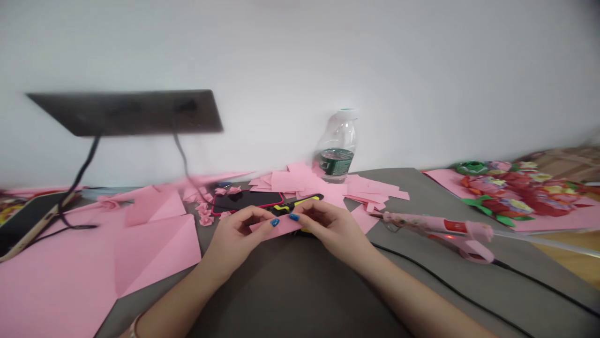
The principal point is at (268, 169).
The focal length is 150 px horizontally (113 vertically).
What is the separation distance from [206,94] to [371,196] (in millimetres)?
385

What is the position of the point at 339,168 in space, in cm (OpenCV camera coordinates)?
(14.4, -0.3, 29.5)

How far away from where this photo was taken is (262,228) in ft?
0.644

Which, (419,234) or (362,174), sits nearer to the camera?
(419,234)

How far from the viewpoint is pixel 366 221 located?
0.266 metres

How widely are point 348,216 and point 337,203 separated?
0.126 m

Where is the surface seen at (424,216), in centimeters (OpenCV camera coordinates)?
(22.4, 8.9, 20.9)

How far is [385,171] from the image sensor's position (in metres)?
0.405

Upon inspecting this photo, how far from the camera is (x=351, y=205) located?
0.989ft

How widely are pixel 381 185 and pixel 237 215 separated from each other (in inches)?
13.37

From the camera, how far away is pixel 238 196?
35.6 cm

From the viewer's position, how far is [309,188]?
1.070 feet

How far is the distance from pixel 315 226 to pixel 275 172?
0.645 feet

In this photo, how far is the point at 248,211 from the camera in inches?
8.24

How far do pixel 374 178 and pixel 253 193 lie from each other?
314 millimetres

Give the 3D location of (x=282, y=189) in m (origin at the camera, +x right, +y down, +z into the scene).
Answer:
(0.032, 0.060, 0.338)

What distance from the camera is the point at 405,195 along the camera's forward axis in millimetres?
311

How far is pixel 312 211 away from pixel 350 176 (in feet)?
0.699

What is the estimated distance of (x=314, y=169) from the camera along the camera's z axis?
0.341 meters
